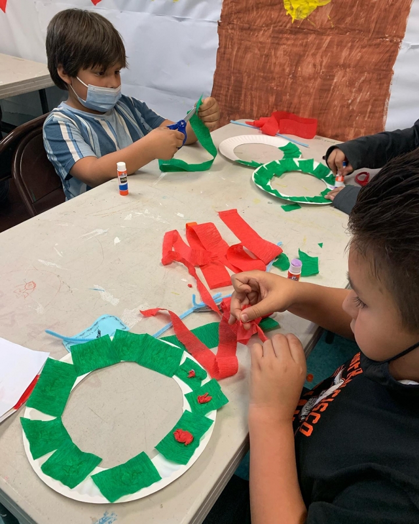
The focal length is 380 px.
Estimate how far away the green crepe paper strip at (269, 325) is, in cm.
70.5
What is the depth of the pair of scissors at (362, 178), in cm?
121.0
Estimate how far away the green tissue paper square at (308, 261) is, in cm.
84.8
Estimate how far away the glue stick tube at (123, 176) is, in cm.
101.9
